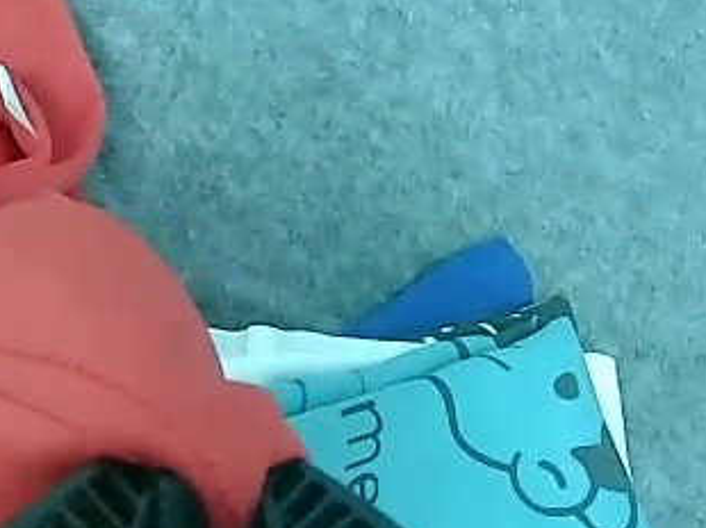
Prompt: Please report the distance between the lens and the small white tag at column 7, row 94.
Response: 28.2 centimetres

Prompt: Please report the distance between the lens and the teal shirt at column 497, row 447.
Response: 32.4 centimetres

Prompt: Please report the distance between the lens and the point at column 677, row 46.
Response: 48.2 centimetres

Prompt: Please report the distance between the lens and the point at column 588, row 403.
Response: 33.7 centimetres

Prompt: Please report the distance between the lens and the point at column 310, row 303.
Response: 36.2 centimetres

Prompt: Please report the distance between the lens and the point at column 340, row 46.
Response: 38.1 centimetres

